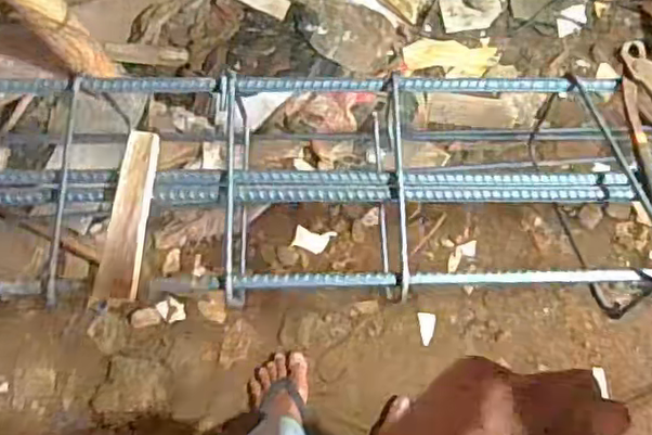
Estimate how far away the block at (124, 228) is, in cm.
57.3
